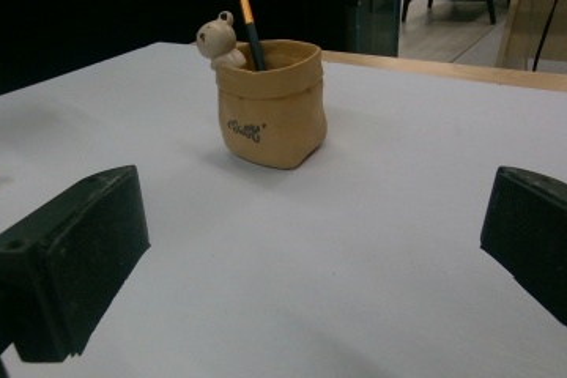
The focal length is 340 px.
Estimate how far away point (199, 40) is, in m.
0.228
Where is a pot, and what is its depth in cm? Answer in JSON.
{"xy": [273, 101], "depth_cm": 22.6}
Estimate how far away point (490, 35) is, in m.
2.570
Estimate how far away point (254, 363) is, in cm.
14.6
